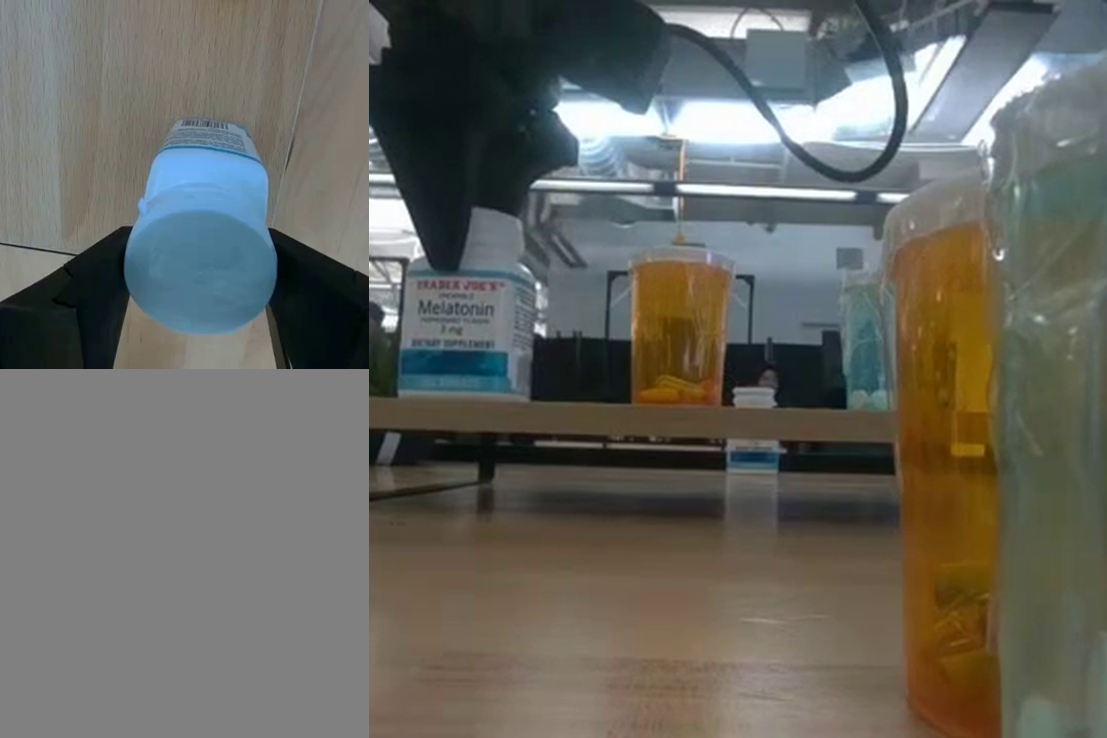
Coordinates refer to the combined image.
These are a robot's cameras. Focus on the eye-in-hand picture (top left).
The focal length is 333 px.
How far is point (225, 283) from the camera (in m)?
0.080
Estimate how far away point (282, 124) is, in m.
0.148
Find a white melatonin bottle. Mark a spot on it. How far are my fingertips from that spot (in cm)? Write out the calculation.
Where the fingertips would meet: pixel (198, 245), depth ≈ 11.0 cm
White melatonin bottle: pixel (204, 241), depth ≈ 7.8 cm
Forward = object depth − fingertip depth = 7.8 − 11.0 = -3.2 cm
Right of the fingertips ≈ -0.1 cm
Down from the fingertips ≈ -0.6 cm
Total distance = √(forward² + right² + down²) = √((-3.2)² + (-0.1)² + (-0.6)²) = 3.3 cm
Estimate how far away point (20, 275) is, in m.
0.258
